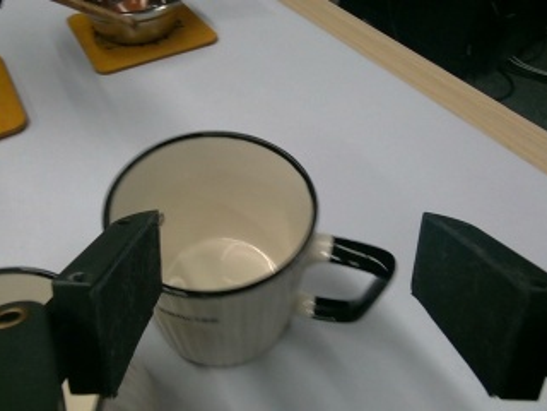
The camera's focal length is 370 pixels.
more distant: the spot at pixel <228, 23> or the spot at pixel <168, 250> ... spot at pixel <228, 23>
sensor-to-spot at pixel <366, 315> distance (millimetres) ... 230
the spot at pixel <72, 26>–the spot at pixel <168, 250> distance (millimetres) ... 352
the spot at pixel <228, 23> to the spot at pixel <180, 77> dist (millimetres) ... 124
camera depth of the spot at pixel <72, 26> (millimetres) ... 418
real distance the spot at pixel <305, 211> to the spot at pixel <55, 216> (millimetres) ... 196
